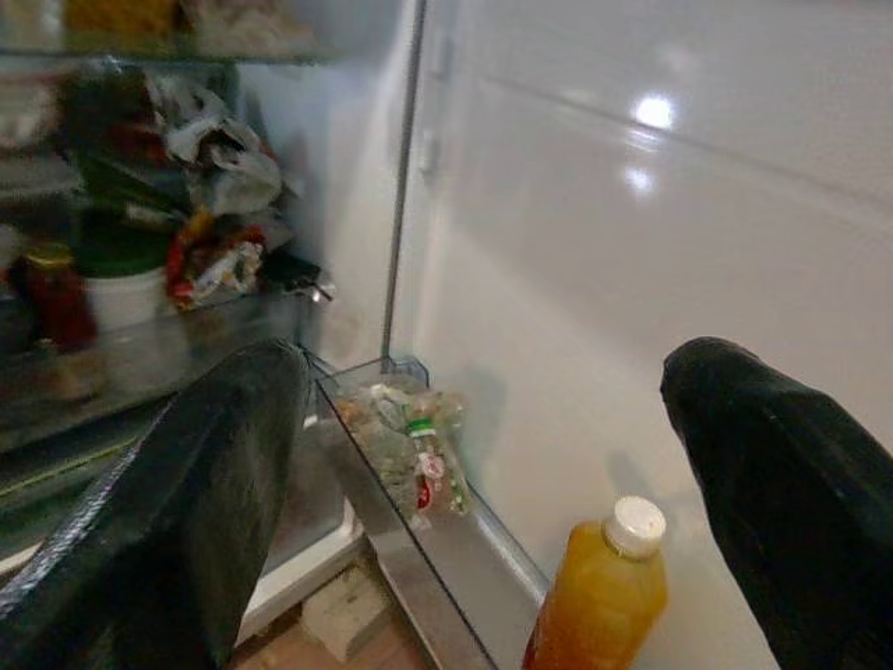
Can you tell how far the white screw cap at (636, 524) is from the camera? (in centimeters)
Around 31.5 centimeters.
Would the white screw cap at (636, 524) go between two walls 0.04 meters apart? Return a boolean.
true
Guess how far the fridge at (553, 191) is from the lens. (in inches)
Close to 15.4 inches.
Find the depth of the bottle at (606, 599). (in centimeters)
32.2 centimeters from the camera.
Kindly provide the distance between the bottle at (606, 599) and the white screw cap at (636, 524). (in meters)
Looks like 0.049 meters.
